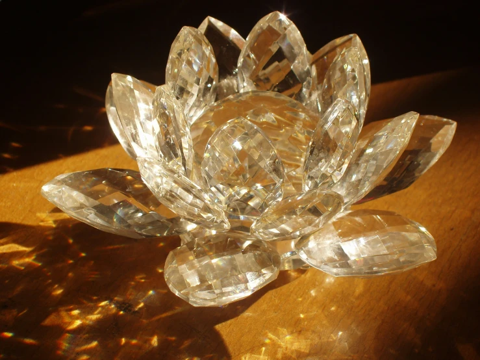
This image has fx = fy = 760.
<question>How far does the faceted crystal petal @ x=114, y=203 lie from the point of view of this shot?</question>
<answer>24.9 centimeters</answer>
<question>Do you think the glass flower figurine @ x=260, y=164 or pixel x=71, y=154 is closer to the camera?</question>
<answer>the glass flower figurine @ x=260, y=164</answer>
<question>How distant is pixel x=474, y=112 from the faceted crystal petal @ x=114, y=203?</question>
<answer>17.0 centimeters</answer>
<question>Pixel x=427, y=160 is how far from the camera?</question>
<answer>26.3 centimeters</answer>
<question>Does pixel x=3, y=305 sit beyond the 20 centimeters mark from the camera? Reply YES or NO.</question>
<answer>YES</answer>
